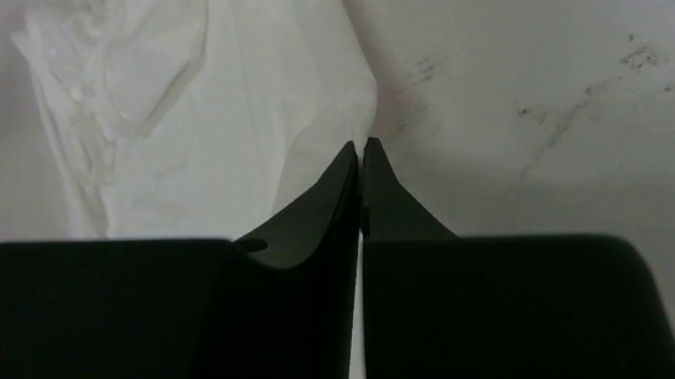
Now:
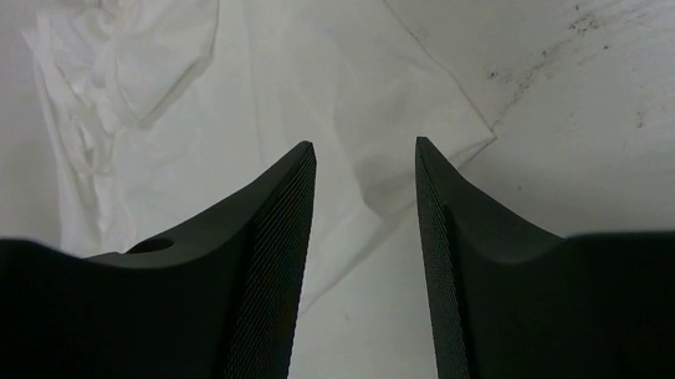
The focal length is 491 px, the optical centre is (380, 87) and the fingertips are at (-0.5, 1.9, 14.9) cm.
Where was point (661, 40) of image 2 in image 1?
out of view
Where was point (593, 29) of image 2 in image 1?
[652, 65]
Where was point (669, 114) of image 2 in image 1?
out of view
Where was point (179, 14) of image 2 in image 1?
[165, 16]
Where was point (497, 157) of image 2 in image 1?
[529, 206]
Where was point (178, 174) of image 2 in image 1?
[180, 188]
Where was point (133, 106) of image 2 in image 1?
[126, 114]
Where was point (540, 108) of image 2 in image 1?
[582, 155]
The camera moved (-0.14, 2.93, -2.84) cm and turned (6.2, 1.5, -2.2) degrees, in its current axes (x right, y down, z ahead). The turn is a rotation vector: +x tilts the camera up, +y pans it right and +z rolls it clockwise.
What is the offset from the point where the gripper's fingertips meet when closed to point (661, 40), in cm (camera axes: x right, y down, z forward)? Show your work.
Same point in image 1: out of view, so can't triangulate
Estimated depth: about 14.5 cm
Right of the camera = (x - centre x) * depth / focal length = (661 - 380) * 14.5 / 491 = 8.3 cm
Down from the camera = (y - centre y) * depth / focal length = (40 - 87) * 14.5 / 491 = -1.4 cm
From the fingertips = (right, down, depth) - fingertips = (8.3, -1.4, 14.5) - (-0.5, 1.9, 14.9) = (8.8, -3.3, -0.4) cm
Between the fingers? no
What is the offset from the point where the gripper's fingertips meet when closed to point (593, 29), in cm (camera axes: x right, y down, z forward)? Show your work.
Same point in image 1: (652, 65)
Lens distortion: small
Corrected for the turn = (652, 65) rotated by (-6.2, -1.5, 2.2) degrees = (636, 128)
Shift in y = 128 - 29 = 99 px
Pixels from centre = 128 - 87 = 41 px
Depth = (focal length * move down - pixels from centre * move ahead) / shift = (491 * 2.93 - 41 * (-2.84)) / 99 = (1438.63 - (-116.44)) / 99 = 1555.07 / 99 = 15.7 cm
Right of the camera = (x - centre x) * depth / focal length = (593 - 380) * 15.7 / 491 = 6.8 cm
Down from the camera = (y - centre y) * depth / focal length = (29 - 87) * 15.7 / 491 = -1.9 cm
From the fingertips = (right, down, depth) - fingertips = (6.8, -1.9, 15.7) - (-0.5, 1.9, 14.9) = (7.3, -3.8, 0.8) cm
Between the fingers? no
